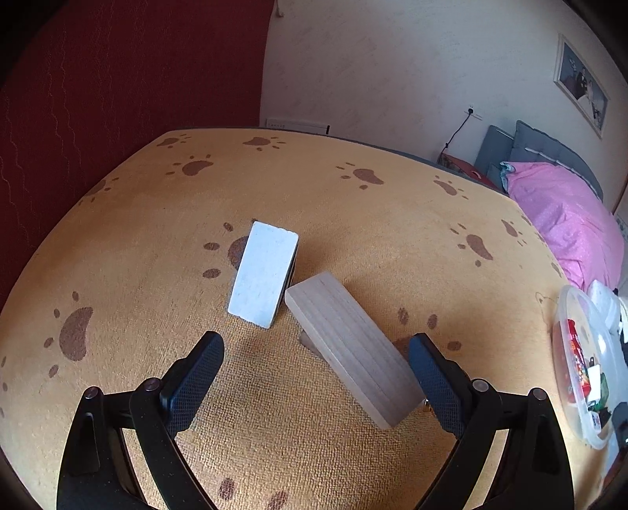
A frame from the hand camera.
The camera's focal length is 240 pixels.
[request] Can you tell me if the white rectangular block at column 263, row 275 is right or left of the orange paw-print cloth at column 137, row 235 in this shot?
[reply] right
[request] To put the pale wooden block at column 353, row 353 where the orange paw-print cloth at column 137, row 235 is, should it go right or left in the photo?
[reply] left
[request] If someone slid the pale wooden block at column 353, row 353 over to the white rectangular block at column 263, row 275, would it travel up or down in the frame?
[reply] up
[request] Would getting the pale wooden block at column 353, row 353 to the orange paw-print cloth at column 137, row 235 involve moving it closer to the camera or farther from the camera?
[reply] farther
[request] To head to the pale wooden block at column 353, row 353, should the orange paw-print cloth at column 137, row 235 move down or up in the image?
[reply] down
